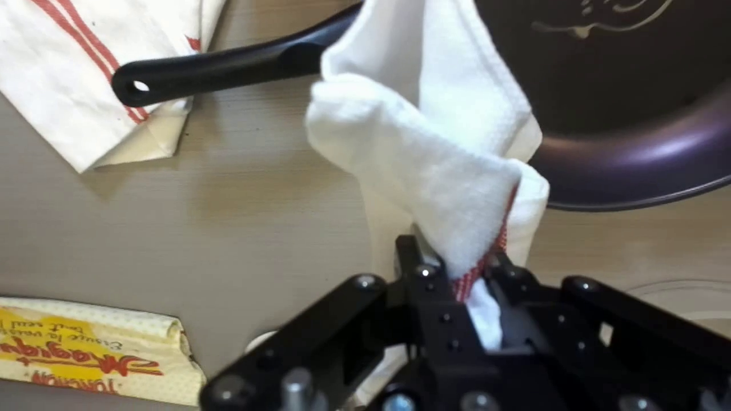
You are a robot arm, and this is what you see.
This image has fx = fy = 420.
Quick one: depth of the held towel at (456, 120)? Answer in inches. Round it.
Approximately 5 inches
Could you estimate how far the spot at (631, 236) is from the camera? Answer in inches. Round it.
Approximately 17 inches
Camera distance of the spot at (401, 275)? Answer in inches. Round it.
Approximately 5 inches
